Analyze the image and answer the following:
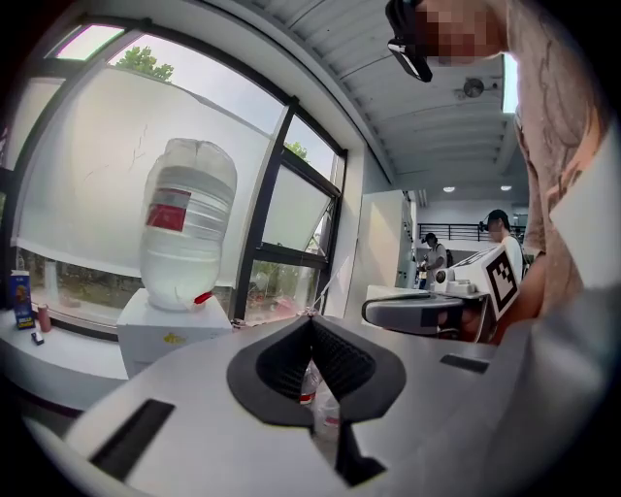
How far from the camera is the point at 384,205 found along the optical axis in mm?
1296

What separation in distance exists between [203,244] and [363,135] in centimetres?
209.1

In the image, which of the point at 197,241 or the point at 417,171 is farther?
the point at 417,171

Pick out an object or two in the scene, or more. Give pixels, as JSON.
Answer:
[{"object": "water dispenser", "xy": [171, 335]}]

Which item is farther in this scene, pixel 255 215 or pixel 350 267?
pixel 350 267

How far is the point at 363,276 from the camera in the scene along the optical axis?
1316mm

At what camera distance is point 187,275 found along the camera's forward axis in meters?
0.30

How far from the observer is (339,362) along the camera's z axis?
0.07 metres

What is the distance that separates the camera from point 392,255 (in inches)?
45.96

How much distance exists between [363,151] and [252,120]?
131.0cm

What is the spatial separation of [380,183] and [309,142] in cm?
128.1

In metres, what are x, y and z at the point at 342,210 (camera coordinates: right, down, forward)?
(0.366, -0.422, 1.631)

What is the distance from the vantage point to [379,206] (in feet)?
4.37

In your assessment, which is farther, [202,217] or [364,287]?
[364,287]

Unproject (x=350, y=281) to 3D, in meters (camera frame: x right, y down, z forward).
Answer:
(0.399, 0.346, 1.390)

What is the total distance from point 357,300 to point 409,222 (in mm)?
1086

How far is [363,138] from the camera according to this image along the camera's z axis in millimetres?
1564

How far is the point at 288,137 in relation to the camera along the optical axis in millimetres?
1190
